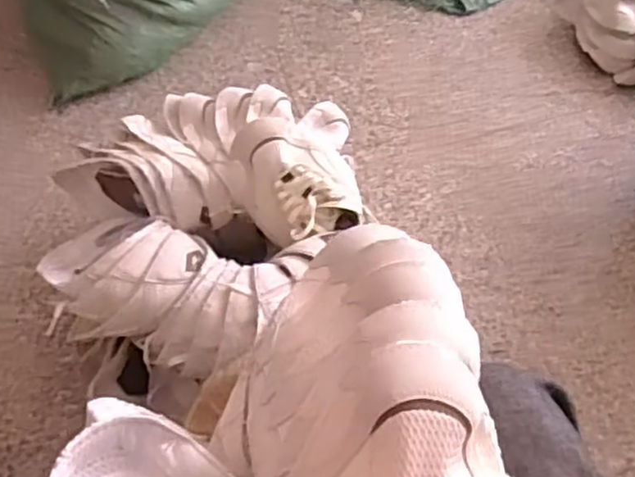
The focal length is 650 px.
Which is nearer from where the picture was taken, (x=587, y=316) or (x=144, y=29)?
(x=587, y=316)

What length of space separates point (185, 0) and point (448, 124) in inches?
21.67

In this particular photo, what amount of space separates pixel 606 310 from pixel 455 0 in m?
0.766

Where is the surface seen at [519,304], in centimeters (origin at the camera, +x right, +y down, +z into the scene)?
(31.5, 10.2, 100.5)

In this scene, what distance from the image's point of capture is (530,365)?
949 mm

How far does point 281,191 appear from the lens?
2.732 feet

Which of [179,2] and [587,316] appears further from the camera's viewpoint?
[179,2]

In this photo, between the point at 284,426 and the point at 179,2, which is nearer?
the point at 284,426

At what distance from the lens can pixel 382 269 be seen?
396 mm

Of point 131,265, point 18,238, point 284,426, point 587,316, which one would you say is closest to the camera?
point 284,426

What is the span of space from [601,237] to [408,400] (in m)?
0.854

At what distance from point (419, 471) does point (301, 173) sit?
54.5 centimetres

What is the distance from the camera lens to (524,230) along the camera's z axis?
1.072 m

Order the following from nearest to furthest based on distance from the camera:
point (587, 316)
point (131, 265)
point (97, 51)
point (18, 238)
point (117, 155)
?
1. point (131, 265)
2. point (117, 155)
3. point (587, 316)
4. point (18, 238)
5. point (97, 51)

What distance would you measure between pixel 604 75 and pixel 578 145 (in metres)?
0.210

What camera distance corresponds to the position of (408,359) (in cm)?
34.0

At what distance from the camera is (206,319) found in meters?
0.755

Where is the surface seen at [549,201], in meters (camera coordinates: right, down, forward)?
(0.402, -0.064, 1.104)

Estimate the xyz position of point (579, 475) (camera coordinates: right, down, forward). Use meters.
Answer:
(0.170, 0.153, 0.422)

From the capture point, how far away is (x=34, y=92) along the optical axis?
1.280 meters

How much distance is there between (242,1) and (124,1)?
1.056ft

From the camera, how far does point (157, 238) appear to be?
31.46 inches

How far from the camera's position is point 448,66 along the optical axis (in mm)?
1311
